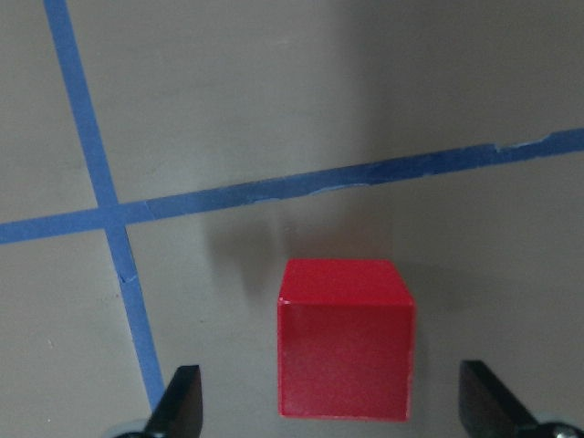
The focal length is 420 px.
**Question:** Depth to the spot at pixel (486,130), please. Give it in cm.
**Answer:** 18.4 centimeters

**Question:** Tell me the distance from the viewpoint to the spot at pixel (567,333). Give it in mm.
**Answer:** 201 millimeters

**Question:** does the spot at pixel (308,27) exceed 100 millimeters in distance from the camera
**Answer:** yep

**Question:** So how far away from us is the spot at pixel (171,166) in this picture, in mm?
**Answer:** 193 millimeters

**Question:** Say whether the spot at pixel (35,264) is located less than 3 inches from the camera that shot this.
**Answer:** nope

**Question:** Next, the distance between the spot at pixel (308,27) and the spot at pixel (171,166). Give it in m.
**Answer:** 0.086 meters

